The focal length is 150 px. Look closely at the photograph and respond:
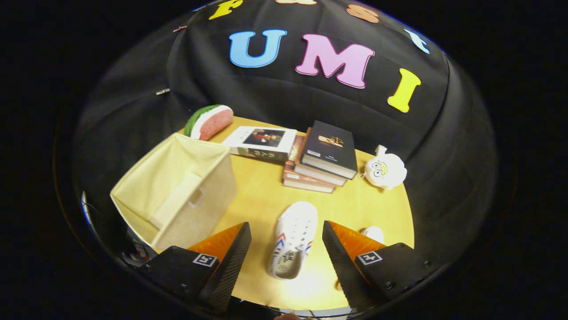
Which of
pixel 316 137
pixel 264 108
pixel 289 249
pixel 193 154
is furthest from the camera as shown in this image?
pixel 264 108

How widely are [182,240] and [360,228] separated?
0.449m

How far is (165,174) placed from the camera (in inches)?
12.41

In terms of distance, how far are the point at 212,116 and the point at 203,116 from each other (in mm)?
42

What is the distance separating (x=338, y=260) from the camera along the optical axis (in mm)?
84

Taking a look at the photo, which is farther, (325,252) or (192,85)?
(192,85)

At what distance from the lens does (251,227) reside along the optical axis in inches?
13.25

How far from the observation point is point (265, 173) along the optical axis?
1.604ft

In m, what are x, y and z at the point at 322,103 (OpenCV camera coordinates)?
(0.185, -0.382, 0.705)

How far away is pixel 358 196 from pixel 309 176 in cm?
19.8

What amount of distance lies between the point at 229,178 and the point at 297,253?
0.251 meters

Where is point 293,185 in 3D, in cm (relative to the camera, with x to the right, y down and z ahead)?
(1.5, 6.9, 45.2)

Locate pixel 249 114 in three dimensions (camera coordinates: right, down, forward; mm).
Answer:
(-240, -360, 828)

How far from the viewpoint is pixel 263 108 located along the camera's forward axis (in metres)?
0.788

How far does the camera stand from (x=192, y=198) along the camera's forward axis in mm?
204

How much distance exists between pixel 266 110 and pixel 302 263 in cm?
83.7

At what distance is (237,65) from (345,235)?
938 mm

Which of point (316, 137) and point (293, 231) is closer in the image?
point (293, 231)

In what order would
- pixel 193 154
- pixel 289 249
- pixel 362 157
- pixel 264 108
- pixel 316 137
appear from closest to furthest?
pixel 289 249 < pixel 193 154 < pixel 316 137 < pixel 362 157 < pixel 264 108

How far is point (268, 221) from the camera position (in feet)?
1.164

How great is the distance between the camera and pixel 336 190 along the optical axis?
46.8 centimetres

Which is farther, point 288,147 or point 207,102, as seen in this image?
point 207,102

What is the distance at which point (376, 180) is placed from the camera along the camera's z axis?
1.594ft
